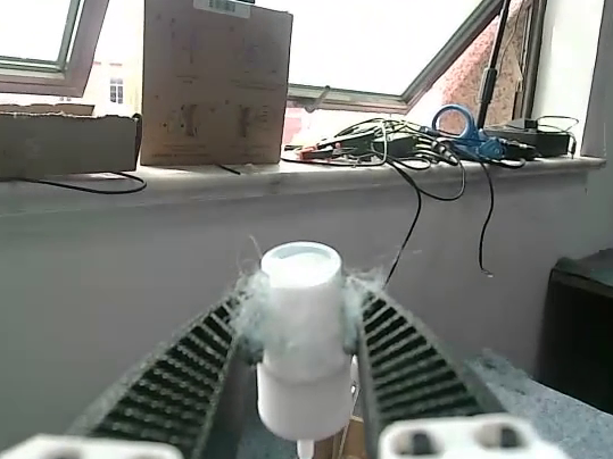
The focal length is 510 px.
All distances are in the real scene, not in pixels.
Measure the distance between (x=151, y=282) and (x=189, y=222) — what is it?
0.239 ft

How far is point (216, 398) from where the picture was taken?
94 millimetres

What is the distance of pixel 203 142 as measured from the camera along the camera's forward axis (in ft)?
1.847

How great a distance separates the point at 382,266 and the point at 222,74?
37.9 centimetres

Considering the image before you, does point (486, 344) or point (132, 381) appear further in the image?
point (486, 344)

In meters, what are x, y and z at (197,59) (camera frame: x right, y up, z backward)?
(-0.115, 0.179, -0.534)

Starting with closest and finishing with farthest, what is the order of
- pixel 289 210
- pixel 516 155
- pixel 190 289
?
pixel 190 289, pixel 289 210, pixel 516 155

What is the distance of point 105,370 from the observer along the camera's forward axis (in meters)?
0.522

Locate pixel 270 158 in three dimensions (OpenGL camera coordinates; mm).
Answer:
(-45, 87, -628)

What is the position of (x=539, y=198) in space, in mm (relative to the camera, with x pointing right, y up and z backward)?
(463, 62, -1030)

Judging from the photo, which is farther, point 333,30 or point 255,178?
point 333,30

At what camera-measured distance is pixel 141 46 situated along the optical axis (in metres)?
0.496

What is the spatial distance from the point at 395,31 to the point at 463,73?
0.817 ft

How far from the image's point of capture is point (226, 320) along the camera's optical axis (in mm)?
117

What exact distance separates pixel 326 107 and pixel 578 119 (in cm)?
51.7

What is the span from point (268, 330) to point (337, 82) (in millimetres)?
1106

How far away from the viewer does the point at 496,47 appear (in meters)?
1.020

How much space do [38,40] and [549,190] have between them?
96.1cm

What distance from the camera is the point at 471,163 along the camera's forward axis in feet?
2.641

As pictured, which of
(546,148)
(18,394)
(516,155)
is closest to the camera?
(18,394)

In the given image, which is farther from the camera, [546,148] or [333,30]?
[333,30]

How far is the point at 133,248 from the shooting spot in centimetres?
50.9

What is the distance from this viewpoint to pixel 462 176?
0.791 meters
